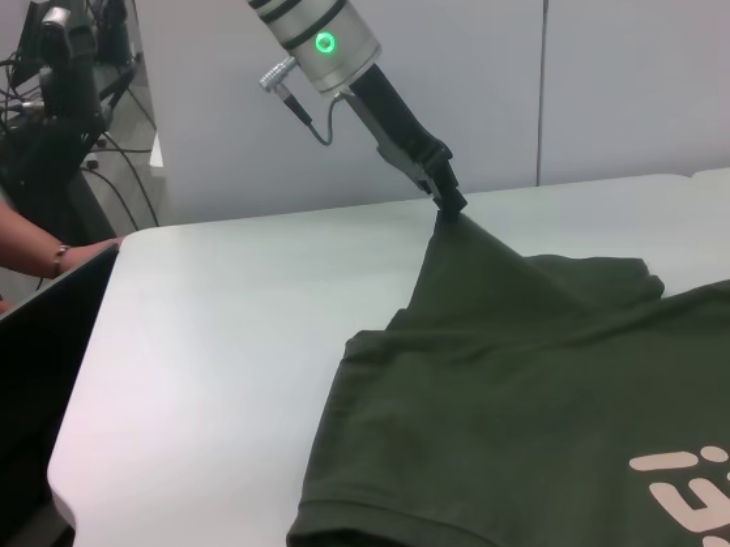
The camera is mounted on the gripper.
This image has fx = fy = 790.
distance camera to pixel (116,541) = 409mm
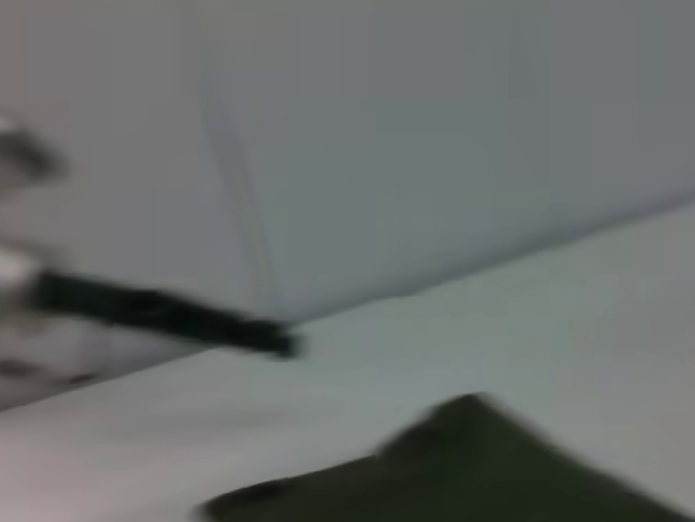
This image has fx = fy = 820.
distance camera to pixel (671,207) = 1076mm
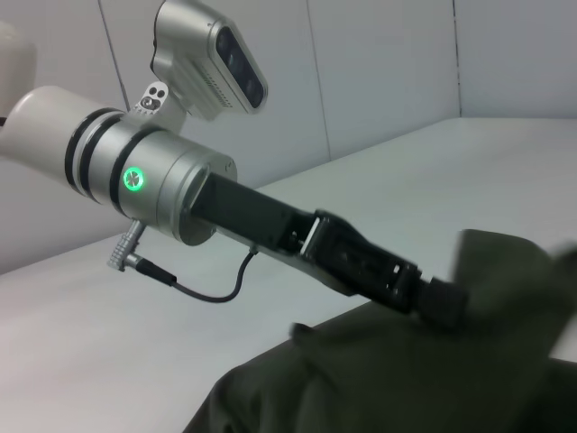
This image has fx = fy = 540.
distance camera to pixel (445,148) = 1044mm
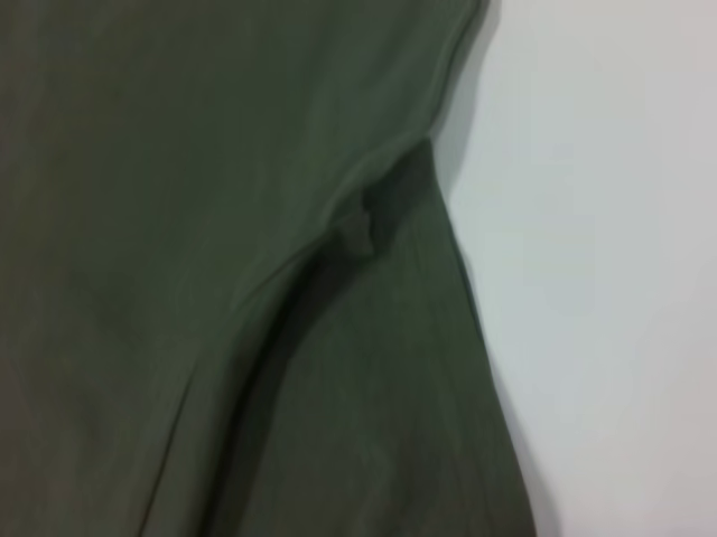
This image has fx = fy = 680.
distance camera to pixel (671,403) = 223mm
